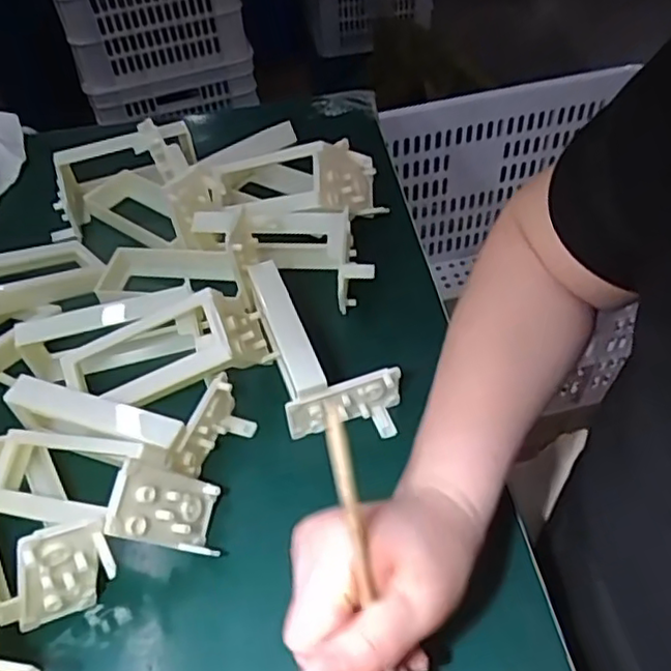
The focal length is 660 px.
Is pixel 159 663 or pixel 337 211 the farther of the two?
pixel 337 211

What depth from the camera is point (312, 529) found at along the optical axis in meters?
0.29

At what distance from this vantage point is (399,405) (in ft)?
1.50

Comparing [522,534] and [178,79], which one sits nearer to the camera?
[522,534]

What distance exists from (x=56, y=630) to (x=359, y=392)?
22.3cm

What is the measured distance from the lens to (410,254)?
65.5cm

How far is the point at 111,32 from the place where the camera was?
1.22m

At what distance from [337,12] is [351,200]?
1.47 metres

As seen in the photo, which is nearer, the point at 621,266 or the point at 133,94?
the point at 621,266

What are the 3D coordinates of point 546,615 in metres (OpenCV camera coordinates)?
(0.122, 0.162, 0.383)

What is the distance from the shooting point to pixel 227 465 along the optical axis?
1.422ft

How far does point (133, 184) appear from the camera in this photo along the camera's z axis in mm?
609

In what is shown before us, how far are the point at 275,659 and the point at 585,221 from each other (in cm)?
28.8

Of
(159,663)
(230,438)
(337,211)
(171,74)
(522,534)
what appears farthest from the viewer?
(171,74)

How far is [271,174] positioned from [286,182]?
15mm

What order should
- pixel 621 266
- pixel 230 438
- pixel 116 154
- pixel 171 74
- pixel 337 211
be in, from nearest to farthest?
1. pixel 621 266
2. pixel 230 438
3. pixel 337 211
4. pixel 116 154
5. pixel 171 74

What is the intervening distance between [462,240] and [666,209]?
0.84 metres

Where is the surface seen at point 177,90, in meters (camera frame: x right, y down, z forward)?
(-0.321, -0.498, 1.348)

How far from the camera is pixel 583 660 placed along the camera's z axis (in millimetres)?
428

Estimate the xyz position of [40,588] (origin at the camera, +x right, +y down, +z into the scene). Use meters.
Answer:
(-0.154, 0.133, 0.347)

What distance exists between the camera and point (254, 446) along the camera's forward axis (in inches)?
17.54

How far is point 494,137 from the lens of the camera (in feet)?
3.28

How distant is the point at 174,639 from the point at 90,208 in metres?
0.38
